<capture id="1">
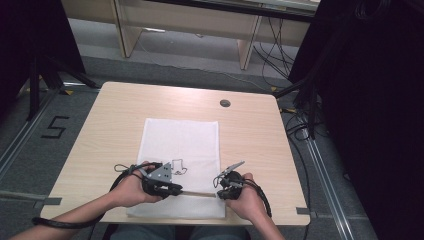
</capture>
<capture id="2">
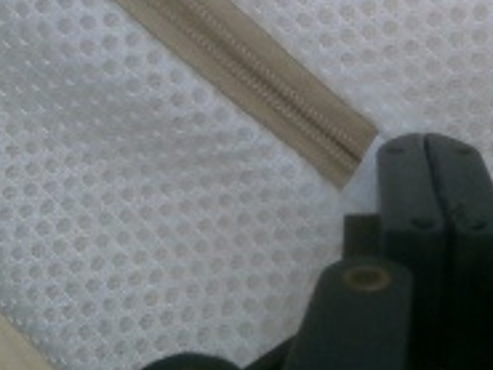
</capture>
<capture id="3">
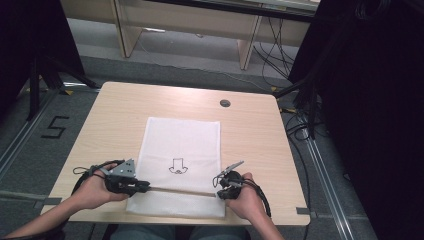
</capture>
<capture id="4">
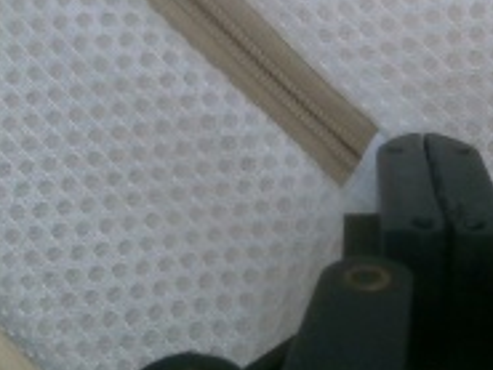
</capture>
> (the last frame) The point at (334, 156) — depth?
about 3.7 in
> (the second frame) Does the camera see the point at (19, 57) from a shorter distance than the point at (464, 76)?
no
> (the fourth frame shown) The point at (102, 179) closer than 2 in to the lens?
no
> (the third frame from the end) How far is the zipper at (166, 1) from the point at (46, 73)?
about 1.1 in
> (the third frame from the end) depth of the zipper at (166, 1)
about 4.8 in
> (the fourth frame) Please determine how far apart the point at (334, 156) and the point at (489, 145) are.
about 1.0 in
